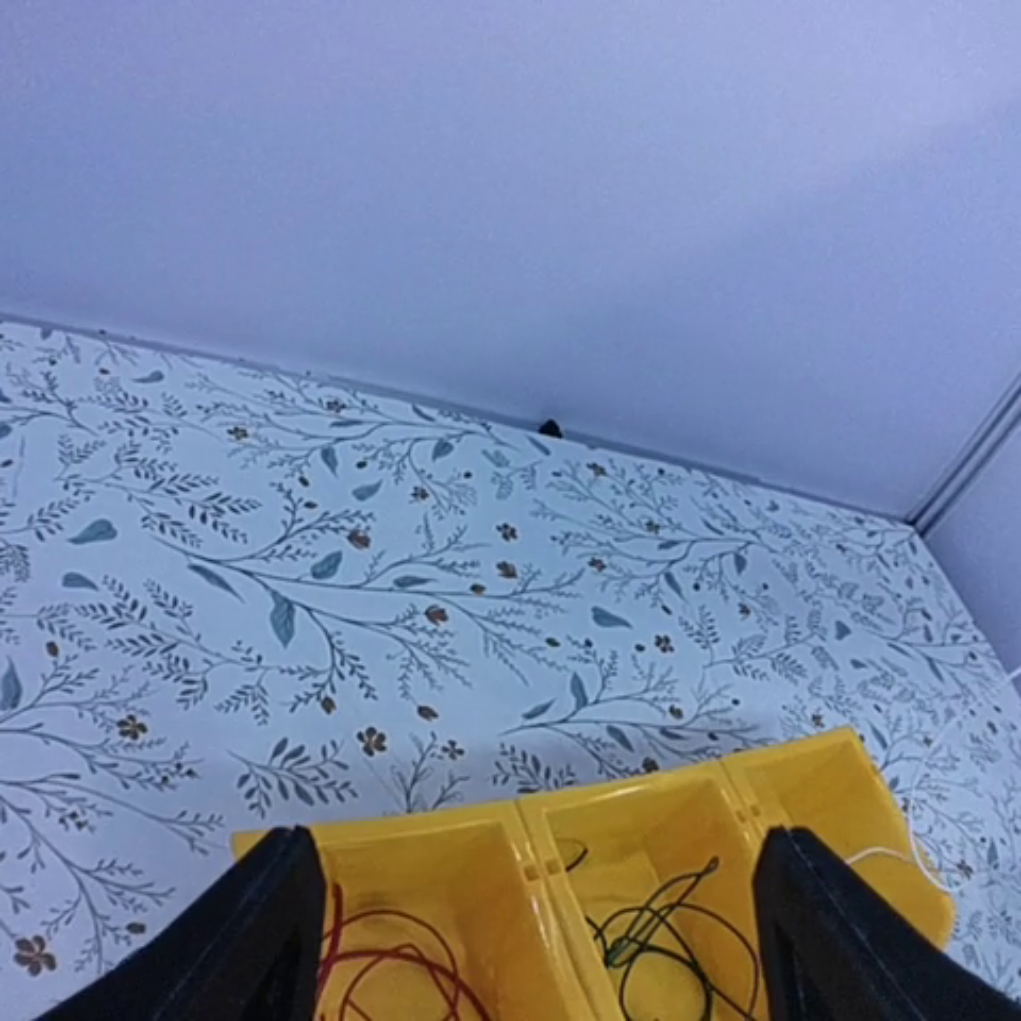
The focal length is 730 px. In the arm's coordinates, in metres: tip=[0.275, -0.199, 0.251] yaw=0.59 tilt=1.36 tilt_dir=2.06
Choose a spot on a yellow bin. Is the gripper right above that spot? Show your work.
Yellow bin: at (456, 866)
Going straight down, the gripper lands: below the picture
Error right in the picture ≈ 0.054 m
Error up in the picture ≈ 0.084 m
Picture right, in the arm's axes = (cos(yaw), sin(yaw)) = (cos(0.59), sin(0.59)) = (0.831, 0.556)
Picture up, in the arm's axes = (-sin(yaw), cos(yaw)) = (-0.556, 0.831)
Move = error right * picture right + error up * picture up = 0.054 * (0.831, 0.556) + 0.084 * (-0.556, 0.831) = (-0.002, 0.100) m
Target = tip + move = (0.275, -0.199) + (-0.002, 0.100) = (0.273, -0.099) m
Length of the move = sqrt((-0.002)^2 + 0.100^2) = 0.100 m
Lined up (within 0.02 m)? 0.100 >= 0.02, so no
